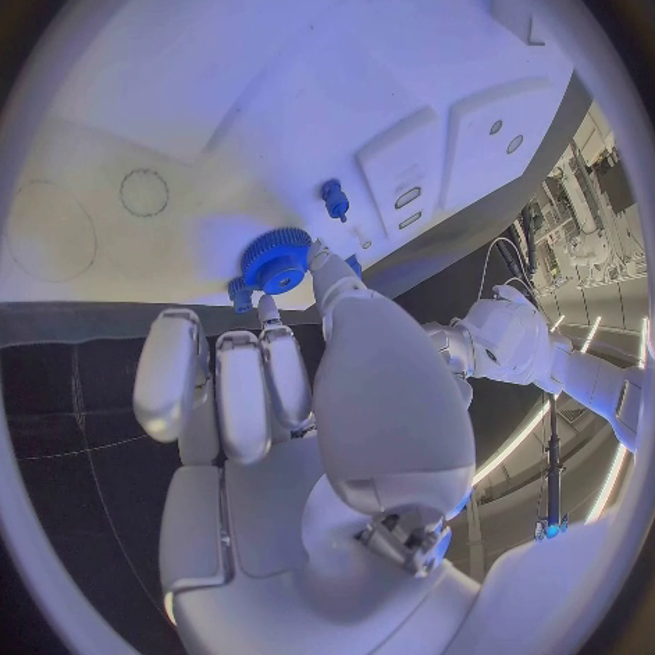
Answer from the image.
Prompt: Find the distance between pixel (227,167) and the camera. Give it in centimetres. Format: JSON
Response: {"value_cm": 6.6}

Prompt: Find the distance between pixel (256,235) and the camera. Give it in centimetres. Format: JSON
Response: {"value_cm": 11.6}

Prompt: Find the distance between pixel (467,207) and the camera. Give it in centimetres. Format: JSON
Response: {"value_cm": 19.8}

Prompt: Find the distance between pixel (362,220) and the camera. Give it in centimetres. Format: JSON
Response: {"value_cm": 15.2}

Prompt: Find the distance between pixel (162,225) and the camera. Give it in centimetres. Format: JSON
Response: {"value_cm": 6.9}

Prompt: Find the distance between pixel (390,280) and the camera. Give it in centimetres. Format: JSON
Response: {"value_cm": 38.9}

